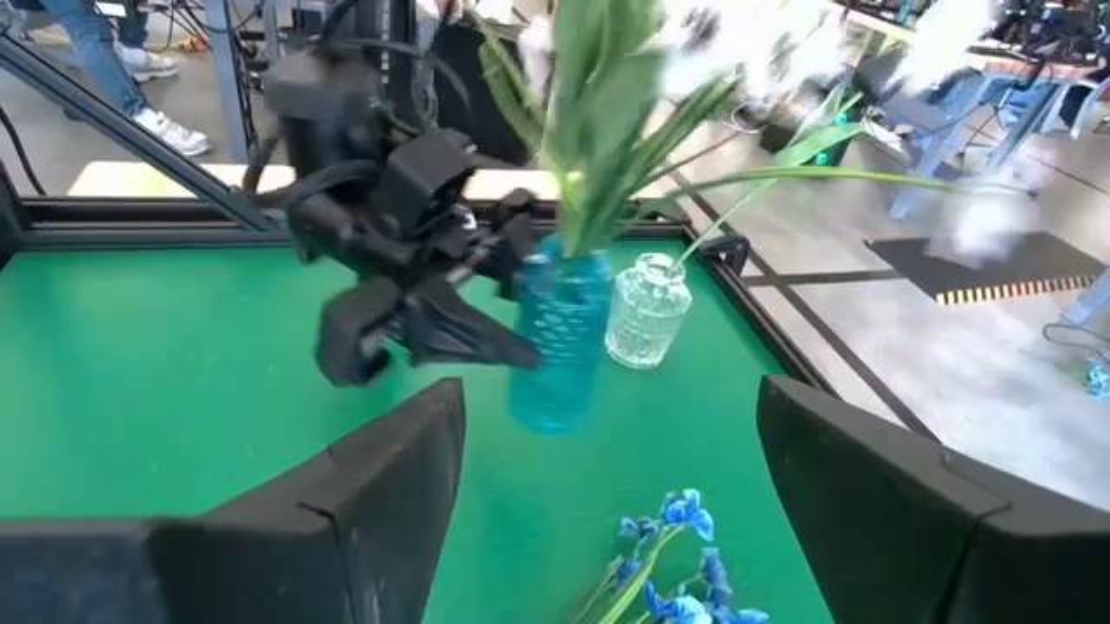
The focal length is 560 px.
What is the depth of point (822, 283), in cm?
251.5
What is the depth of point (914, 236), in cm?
307.1
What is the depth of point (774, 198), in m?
3.140
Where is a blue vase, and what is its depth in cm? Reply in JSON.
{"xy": [564, 286], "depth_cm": 30.4}
